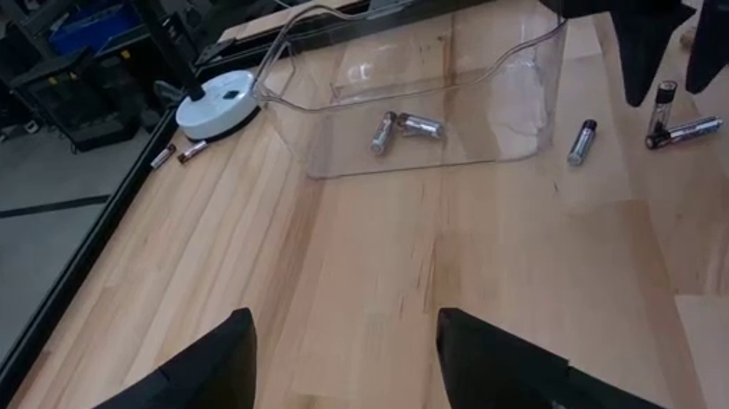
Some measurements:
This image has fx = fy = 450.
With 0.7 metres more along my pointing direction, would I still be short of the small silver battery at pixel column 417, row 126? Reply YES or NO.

NO

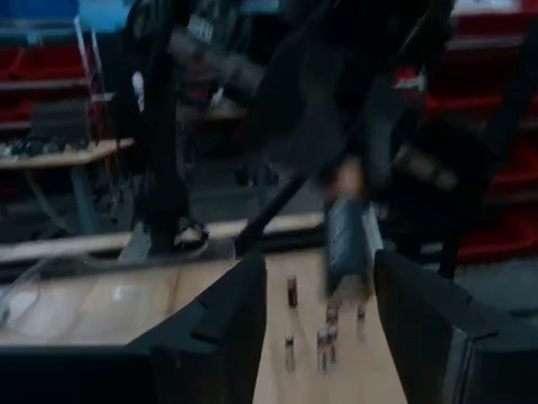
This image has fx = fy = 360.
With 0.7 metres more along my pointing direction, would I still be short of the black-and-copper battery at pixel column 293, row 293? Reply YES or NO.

NO

